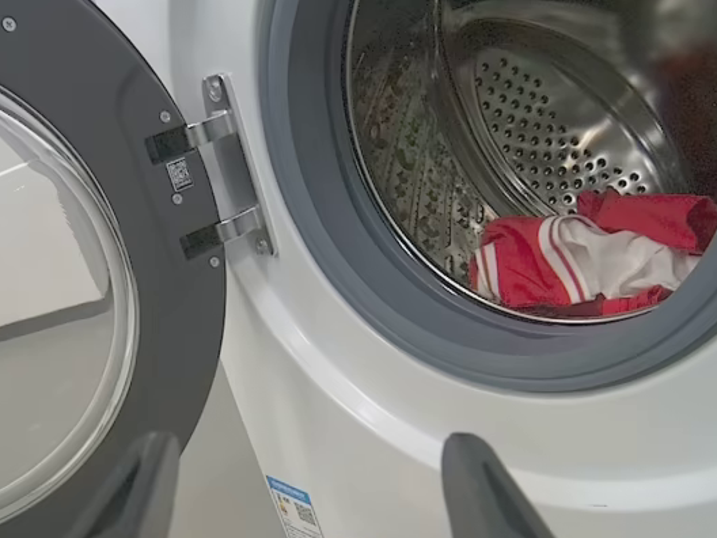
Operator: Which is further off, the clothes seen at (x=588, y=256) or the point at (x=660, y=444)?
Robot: the clothes seen at (x=588, y=256)
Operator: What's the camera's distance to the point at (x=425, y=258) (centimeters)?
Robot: ~51.3 cm
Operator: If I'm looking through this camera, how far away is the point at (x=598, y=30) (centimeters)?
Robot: ~58.8 cm
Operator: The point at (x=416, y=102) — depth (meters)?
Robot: ~0.619 m
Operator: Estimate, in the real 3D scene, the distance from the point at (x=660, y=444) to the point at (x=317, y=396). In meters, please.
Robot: ~0.251 m
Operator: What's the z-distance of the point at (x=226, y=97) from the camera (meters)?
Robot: ~0.466 m
